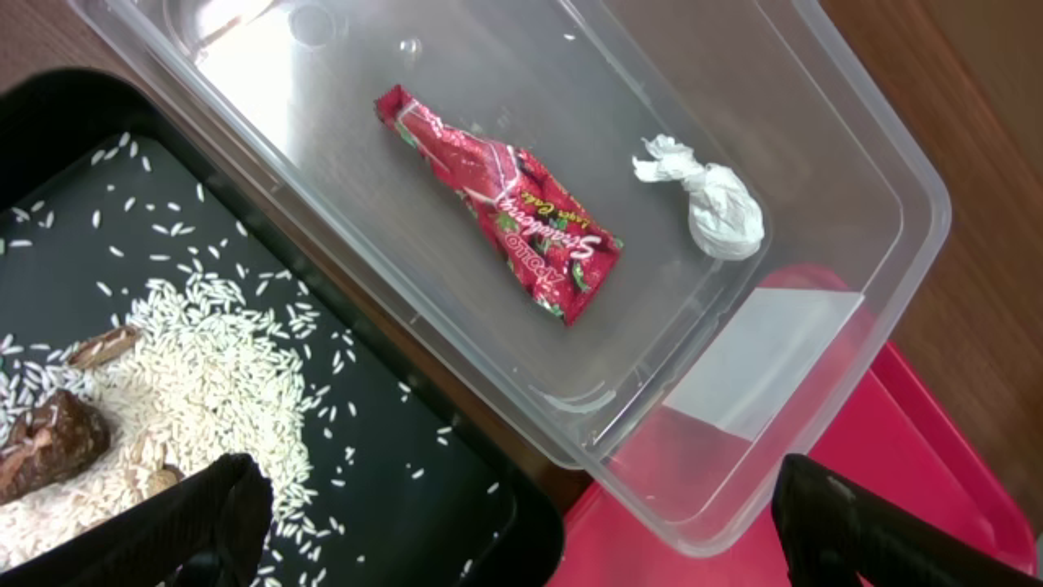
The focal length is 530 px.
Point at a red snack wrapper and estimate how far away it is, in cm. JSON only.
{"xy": [559, 250], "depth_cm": 26.0}
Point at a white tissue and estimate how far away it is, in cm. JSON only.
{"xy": [726, 219], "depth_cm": 26.8}
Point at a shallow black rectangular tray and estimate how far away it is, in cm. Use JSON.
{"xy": [429, 524], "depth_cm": 24.8}
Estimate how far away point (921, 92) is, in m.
0.36
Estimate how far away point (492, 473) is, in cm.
25.8
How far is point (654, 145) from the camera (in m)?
0.28
